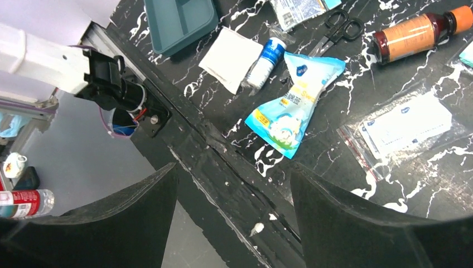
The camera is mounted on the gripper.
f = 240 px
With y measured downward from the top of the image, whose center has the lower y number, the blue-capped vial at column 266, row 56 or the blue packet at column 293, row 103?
the blue-capped vial

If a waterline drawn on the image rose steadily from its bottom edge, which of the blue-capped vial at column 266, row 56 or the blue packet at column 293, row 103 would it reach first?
the blue packet

